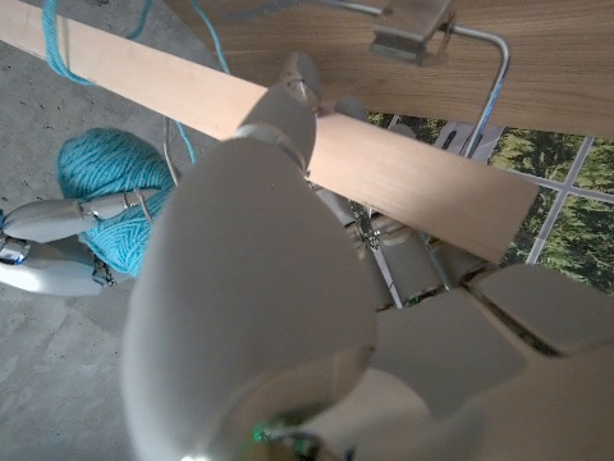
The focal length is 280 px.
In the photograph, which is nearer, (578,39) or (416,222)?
(416,222)

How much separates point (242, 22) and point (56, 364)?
1012 mm

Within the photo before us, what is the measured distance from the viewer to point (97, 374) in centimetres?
97.4

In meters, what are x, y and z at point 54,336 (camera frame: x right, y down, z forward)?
(-0.715, 0.278, 0.866)

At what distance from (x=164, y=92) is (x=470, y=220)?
0.573 ft

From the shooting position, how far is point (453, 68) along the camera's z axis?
0.431 meters

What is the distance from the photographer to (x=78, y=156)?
0.308 metres

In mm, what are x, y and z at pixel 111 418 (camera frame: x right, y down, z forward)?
(-684, 611, 1050)

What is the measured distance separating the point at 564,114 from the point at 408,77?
24.3cm

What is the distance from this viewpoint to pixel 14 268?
285 millimetres

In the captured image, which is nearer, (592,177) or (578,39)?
(578,39)

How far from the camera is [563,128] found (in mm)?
403

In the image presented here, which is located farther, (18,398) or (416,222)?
(18,398)

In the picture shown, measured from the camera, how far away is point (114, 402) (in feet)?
3.406

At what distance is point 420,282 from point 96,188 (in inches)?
12.78

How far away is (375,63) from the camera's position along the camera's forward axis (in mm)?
523

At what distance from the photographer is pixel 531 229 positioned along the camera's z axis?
38.4 centimetres

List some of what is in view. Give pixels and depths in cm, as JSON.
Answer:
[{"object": "bar", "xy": [207, 100], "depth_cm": 16.1}]
